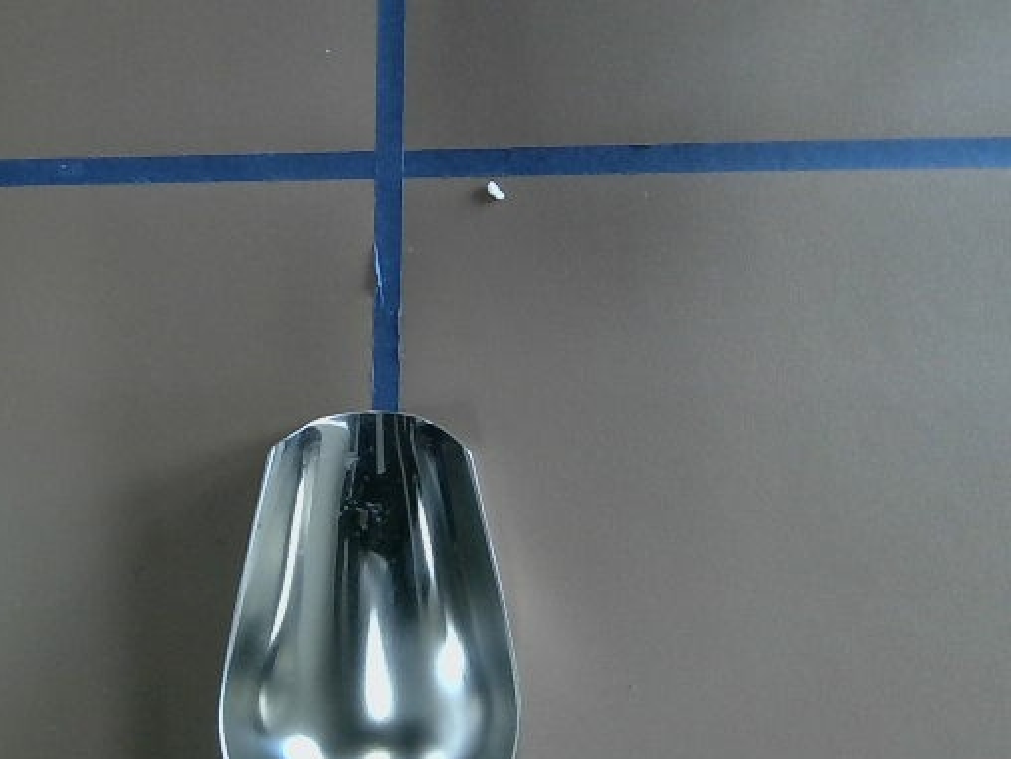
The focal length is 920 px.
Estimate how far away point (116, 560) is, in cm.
34.8
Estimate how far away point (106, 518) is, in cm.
34.9
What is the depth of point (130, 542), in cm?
34.8
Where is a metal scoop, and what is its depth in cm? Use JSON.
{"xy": [365, 654], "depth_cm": 30.9}
